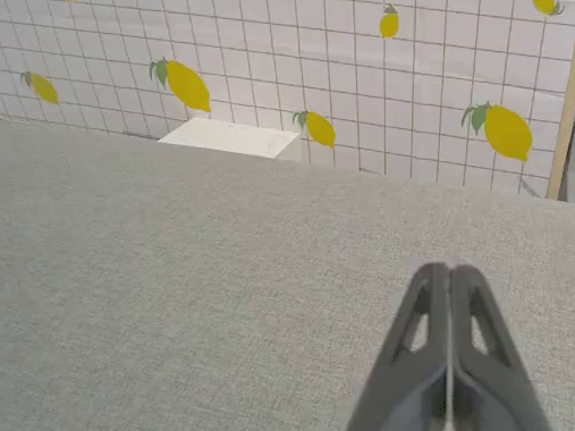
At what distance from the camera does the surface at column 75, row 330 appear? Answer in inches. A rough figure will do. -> 13
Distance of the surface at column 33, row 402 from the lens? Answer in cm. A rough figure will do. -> 28
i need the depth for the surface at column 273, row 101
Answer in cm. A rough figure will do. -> 97
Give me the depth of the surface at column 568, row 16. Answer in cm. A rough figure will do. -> 68
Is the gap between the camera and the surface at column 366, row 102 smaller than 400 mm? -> Nope
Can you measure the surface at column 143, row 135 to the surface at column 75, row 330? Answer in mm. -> 856
